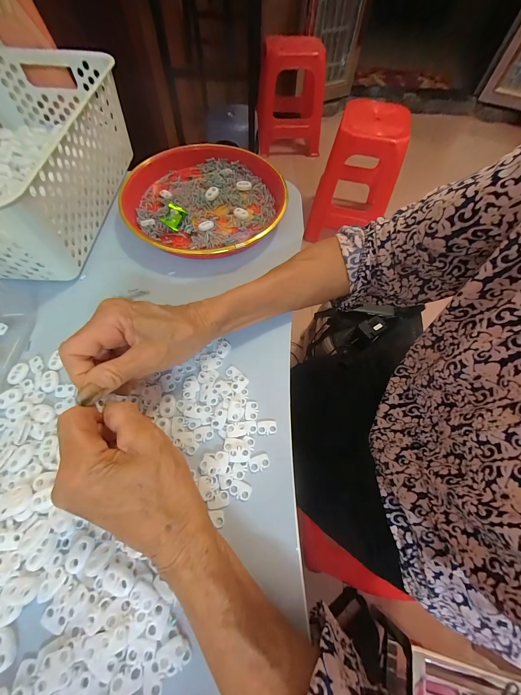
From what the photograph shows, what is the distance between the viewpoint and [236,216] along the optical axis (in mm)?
377

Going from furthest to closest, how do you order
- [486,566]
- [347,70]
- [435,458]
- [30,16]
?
[347,70] → [30,16] → [435,458] → [486,566]

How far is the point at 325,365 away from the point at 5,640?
1.381 feet

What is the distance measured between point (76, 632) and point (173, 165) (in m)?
0.527

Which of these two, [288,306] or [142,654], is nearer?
[142,654]

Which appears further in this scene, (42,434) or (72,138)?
(72,138)

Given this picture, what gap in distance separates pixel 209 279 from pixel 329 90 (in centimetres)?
267.2

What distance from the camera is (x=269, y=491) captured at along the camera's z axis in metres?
0.228

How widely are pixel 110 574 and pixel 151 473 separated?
0.312ft

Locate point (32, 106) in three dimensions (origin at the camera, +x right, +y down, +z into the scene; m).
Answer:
(-0.343, -0.364, 0.407)

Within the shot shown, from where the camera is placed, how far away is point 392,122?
106.1 centimetres

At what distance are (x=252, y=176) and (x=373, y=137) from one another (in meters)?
0.959

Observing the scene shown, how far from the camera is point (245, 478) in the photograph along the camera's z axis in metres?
0.231

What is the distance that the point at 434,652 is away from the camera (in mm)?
555

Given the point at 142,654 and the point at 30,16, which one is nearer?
the point at 142,654

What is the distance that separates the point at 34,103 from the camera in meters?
0.405

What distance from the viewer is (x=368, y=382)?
16.16 inches

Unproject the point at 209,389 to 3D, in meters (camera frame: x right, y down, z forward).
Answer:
(-0.050, 0.041, 0.267)

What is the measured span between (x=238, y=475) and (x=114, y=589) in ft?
0.360

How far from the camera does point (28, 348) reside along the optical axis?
286 mm

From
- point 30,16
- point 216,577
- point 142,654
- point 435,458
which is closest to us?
point 216,577

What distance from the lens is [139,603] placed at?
0.609 ft

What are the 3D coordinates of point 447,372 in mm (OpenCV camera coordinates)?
(182, 24, 263)
